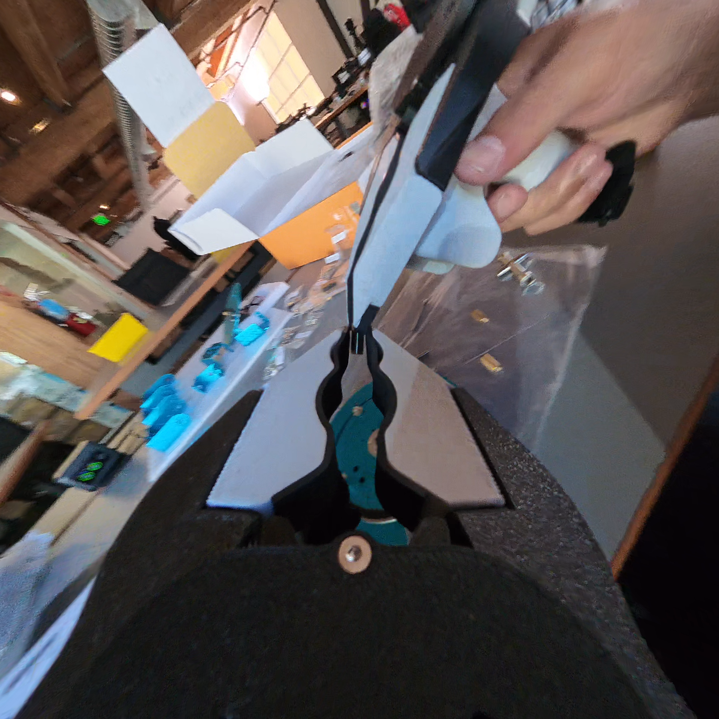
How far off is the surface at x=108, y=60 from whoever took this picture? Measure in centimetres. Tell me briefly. Seen from the camera, the surface at x=108, y=60 lies at a depth of 357.5 centimetres.
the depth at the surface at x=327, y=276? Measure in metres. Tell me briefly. From the lens, the surface at x=327, y=276 is about 0.492 metres away.
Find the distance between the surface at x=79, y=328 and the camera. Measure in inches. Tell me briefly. The camera sees the surface at x=79, y=328 at a depth of 84.5 inches.
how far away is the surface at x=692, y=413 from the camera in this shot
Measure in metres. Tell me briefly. The surface at x=692, y=413 is at a depth of 0.140 metres.
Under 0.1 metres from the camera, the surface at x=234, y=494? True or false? True
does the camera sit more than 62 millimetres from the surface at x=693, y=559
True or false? True
